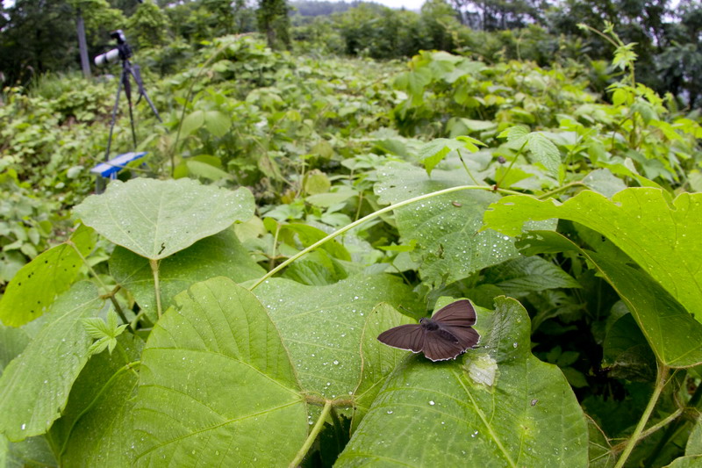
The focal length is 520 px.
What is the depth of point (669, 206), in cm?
20.8
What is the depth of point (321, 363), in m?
0.245
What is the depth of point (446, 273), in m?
0.290
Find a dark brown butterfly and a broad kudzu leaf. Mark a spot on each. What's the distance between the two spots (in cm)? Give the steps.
Dark brown butterfly: at (438, 333), depth ≈ 21.2 cm
Broad kudzu leaf: at (475, 407), depth ≈ 19.6 cm
Gap in the image plane ≈ 2.8 cm
Depth gap = 21.2 - 19.6 = 1.6 cm
Distance = √(gap in the image plane² + depth gap²) = √(2.8² + 1.6²) = 3.2 cm
